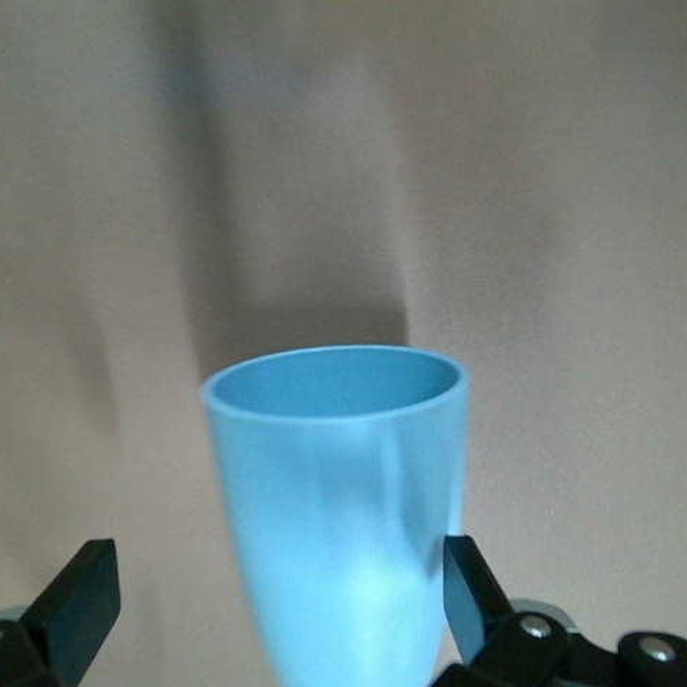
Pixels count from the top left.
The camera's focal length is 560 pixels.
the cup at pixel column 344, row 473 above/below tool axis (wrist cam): up 2.9 cm
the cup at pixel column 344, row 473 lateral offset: right 1.7 cm
